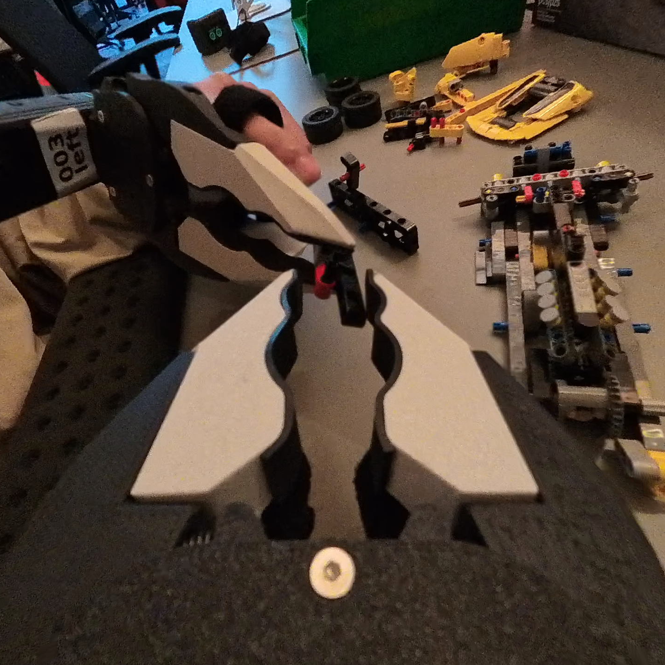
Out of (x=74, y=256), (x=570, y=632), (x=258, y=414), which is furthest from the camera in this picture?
(x=74, y=256)

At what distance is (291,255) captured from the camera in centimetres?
19.4

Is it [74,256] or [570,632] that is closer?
[570,632]

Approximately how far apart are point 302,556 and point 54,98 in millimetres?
255

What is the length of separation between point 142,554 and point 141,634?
1.3 centimetres

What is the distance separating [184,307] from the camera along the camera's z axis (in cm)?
29.5

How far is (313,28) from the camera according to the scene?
42.1cm

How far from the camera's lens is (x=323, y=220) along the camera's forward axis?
153mm

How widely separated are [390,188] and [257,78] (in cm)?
43.1

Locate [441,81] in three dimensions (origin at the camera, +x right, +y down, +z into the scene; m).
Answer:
(0.121, -0.280, 0.397)

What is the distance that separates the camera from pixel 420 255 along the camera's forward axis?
268mm

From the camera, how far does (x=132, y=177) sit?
0.198 metres

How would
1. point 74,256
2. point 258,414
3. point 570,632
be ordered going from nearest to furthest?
point 570,632
point 258,414
point 74,256

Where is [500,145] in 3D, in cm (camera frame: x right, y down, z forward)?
(15.2, -17.1, 32.5)

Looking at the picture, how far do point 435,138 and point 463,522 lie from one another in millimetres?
378

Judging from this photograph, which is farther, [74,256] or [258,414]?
[74,256]

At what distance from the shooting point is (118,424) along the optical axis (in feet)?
0.253

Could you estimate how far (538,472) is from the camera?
2.63 inches

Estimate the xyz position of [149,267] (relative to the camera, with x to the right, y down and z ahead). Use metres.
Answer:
(-0.148, -0.055, 0.305)

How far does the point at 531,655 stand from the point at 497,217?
27.6 cm

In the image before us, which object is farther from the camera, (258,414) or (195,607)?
(258,414)

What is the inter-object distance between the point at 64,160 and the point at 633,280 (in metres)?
0.319

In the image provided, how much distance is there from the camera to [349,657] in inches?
1.75
